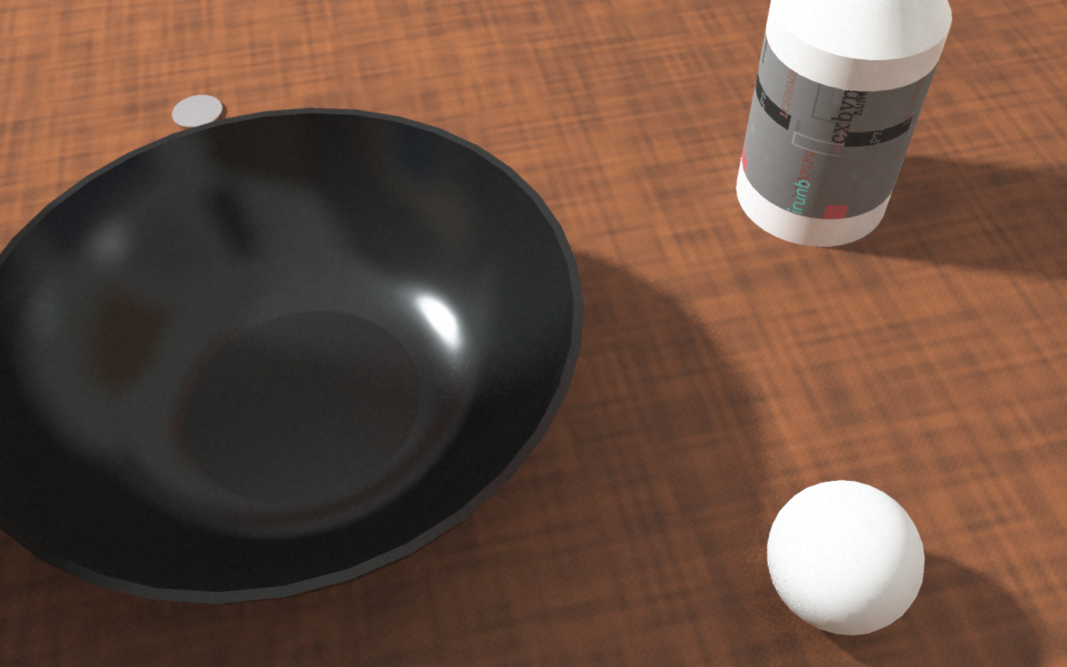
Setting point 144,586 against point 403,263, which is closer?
point 144,586

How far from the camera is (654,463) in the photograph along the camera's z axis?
13.25 inches

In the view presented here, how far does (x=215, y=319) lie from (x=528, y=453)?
15.1 centimetres

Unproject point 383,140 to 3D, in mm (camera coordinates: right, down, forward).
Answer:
(-54, -69, 369)

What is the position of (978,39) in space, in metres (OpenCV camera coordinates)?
(0.206, -0.136, 0.475)

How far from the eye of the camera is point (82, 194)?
1.137 ft

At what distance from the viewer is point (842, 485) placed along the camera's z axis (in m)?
0.287

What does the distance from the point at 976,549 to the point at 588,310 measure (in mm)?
151

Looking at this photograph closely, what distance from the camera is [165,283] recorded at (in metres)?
0.366

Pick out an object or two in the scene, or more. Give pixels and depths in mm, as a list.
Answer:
- coin (197, 111): 449 mm

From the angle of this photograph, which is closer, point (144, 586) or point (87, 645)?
point (144, 586)

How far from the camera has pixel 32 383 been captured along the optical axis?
322 millimetres

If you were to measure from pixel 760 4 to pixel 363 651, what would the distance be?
1.170ft

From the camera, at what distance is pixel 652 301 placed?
0.380 metres

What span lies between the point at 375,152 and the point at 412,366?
0.080 metres

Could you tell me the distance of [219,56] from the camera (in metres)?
0.476

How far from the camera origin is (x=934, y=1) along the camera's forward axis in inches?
12.96

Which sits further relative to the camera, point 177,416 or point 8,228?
point 8,228
